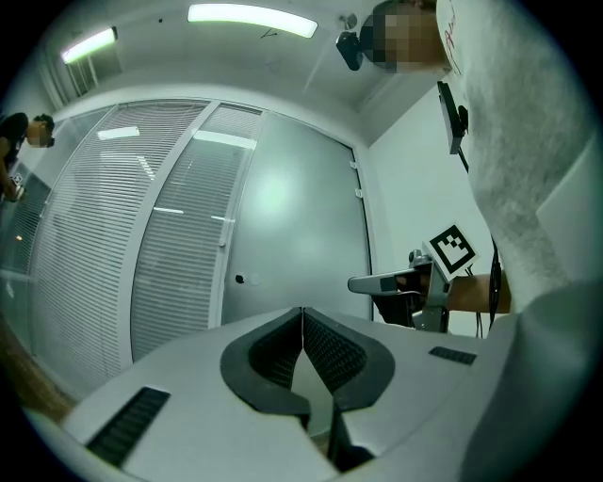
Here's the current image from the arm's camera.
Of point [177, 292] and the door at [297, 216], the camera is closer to point [177, 292].
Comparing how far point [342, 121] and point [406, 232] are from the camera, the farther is point [342, 121].
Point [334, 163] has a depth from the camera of 40.6 inches.
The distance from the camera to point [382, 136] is 44.9 inches.
